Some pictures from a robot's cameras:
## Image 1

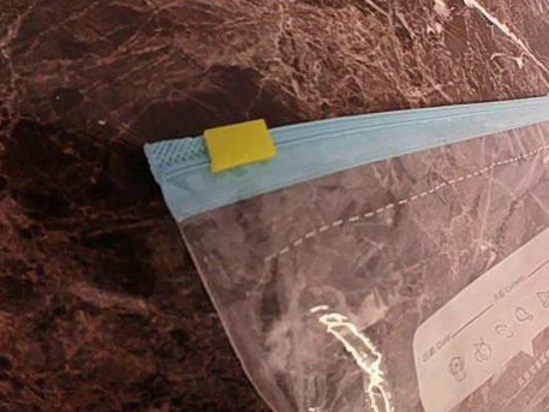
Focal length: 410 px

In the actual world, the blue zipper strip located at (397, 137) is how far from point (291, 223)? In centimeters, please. 4.8 centimeters.
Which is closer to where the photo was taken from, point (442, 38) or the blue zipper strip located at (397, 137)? The blue zipper strip located at (397, 137).
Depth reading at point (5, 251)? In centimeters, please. 6.5 centimeters.
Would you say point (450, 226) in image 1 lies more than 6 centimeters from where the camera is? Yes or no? Yes.
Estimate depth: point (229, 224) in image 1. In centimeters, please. 9.0 centimeters.
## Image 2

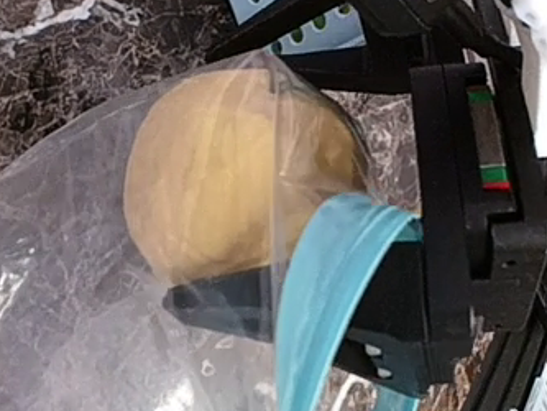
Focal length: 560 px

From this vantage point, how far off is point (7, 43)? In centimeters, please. 20.7 centimeters.
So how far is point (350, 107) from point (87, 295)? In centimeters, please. 21.0 centimeters.
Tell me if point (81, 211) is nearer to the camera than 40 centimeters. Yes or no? Yes.
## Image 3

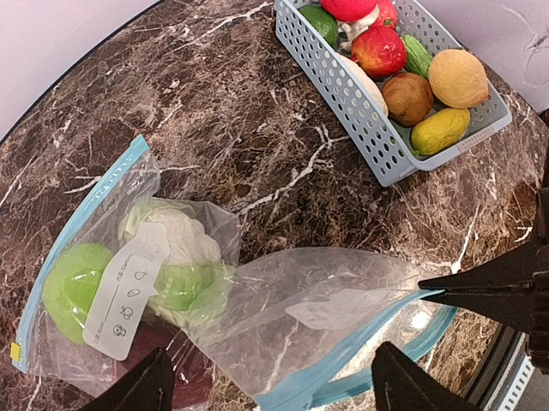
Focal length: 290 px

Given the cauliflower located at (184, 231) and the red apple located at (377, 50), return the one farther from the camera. The red apple.
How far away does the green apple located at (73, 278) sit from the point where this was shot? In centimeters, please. 16.8 centimeters.
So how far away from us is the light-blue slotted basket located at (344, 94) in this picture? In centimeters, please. 29.6 centimeters.
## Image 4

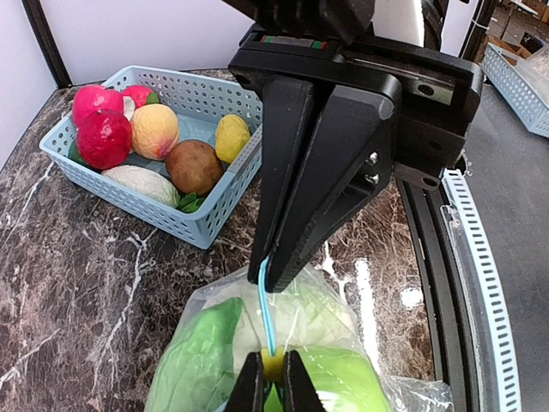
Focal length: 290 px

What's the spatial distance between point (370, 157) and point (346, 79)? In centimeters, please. 3.3 centimeters.
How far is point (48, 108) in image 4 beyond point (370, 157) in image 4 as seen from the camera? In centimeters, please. 40.6 centimeters.
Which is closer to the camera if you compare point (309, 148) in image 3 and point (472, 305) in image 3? Point (472, 305) in image 3.
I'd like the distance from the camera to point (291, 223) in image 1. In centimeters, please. 9.9 centimeters.
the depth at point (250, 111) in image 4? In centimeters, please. 39.7 centimeters.
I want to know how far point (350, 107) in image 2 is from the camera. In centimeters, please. 33.4 centimeters.
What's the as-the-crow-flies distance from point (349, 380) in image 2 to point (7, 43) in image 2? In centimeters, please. 23.4 centimeters.
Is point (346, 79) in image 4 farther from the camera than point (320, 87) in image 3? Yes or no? No.
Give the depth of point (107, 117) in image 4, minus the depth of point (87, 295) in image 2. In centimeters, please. 12.3 centimeters.
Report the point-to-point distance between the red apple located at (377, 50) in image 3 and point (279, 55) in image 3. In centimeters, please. 13.5 centimeters.
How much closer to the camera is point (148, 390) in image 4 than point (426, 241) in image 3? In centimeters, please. 6.9 centimeters.
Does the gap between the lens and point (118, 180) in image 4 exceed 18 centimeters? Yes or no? Yes.
